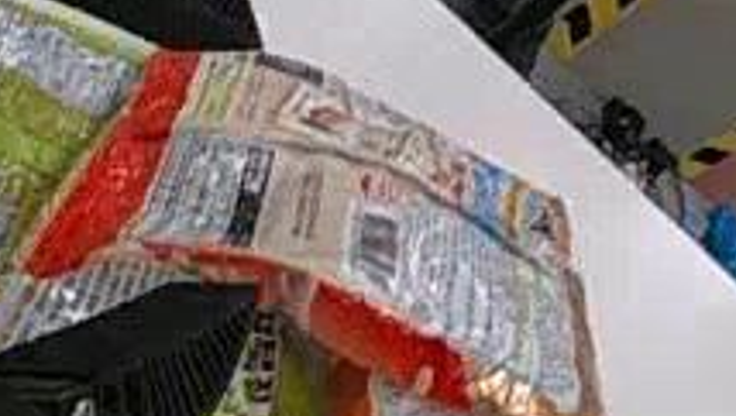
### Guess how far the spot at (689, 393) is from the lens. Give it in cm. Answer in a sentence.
The spot at (689, 393) sits about 55.2cm away.

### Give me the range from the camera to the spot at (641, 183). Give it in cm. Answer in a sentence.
I'd say 208.7cm.

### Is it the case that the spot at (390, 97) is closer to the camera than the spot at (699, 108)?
yes

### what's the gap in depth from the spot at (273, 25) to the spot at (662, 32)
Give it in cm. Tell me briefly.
165.7cm behind.

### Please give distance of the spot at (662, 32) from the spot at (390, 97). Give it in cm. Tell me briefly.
189.3cm

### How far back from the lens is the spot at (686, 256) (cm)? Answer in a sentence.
I'd say 63.8cm.

